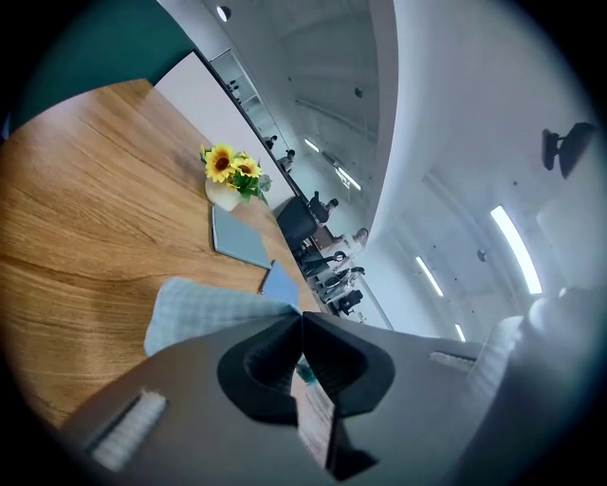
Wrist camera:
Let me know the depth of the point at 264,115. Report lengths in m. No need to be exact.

Around 4.06 metres

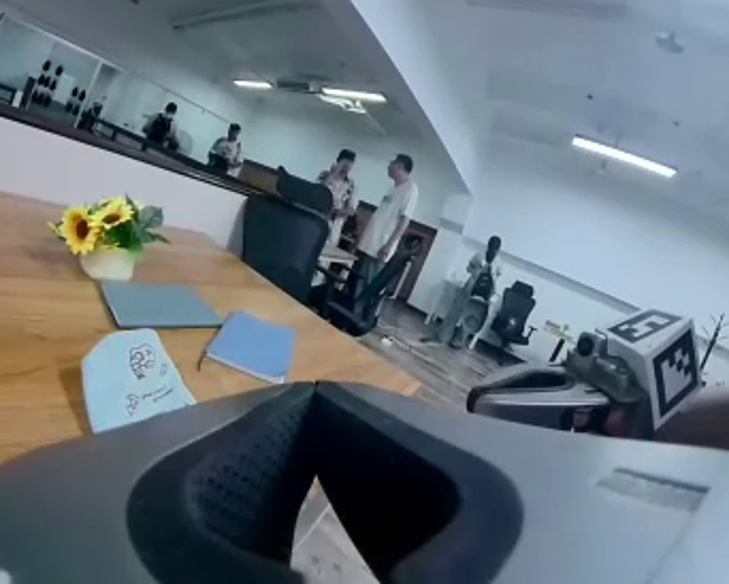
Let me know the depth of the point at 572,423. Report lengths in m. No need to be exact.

Around 0.22 metres

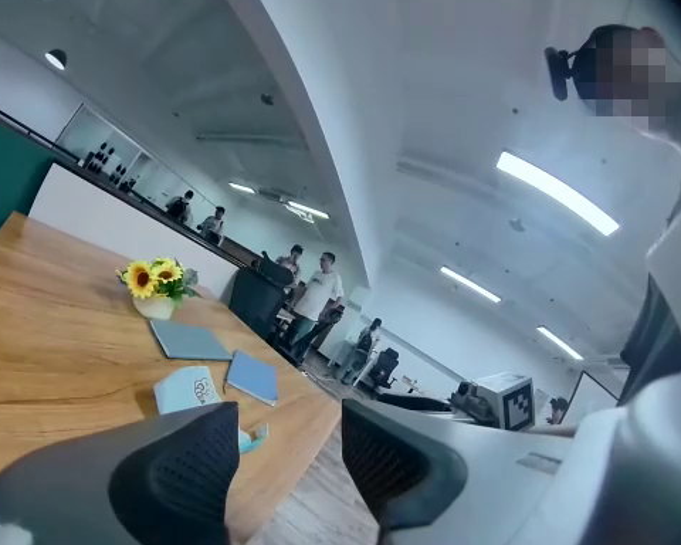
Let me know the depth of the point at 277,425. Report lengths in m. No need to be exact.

Around 0.40 metres

